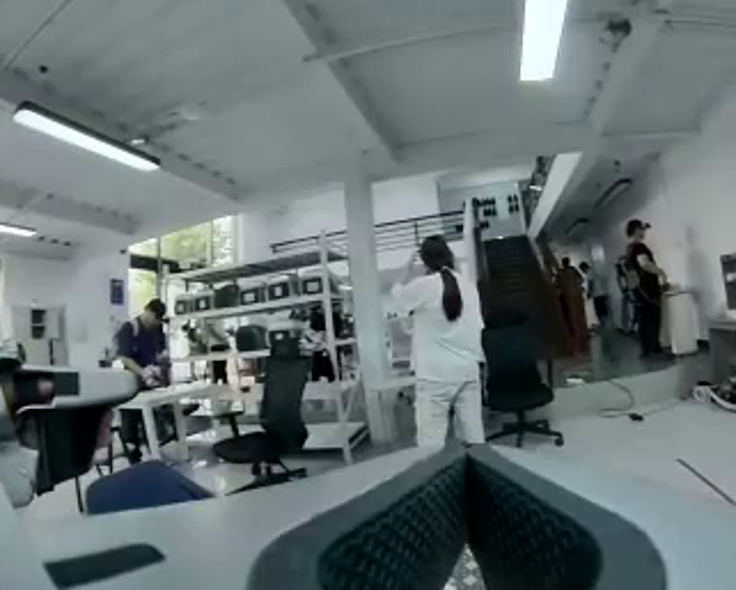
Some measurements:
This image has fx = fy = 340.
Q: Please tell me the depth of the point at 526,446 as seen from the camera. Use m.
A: 2.35
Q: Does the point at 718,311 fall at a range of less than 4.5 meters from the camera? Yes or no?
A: Yes
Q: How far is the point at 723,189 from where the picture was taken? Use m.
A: 2.02
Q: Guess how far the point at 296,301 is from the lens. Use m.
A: 3.19
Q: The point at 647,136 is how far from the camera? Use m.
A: 2.48
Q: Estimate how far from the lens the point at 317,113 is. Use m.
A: 2.82
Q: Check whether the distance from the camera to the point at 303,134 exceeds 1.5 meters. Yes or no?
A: Yes
